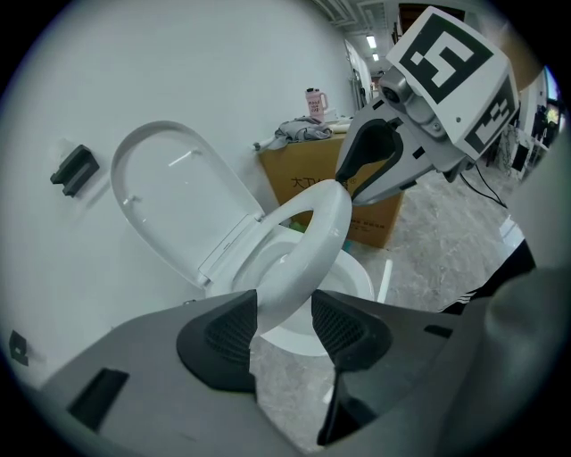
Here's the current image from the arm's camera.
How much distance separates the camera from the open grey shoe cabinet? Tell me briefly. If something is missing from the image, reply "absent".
absent
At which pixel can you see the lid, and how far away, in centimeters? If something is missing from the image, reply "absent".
(x=177, y=196), 37.3 cm
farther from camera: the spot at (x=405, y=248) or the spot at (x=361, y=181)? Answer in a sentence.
Of the spot at (x=405, y=248) and the spot at (x=361, y=181), the more distant from the viewpoint is the spot at (x=405, y=248).
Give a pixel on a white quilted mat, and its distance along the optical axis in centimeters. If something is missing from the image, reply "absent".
absent
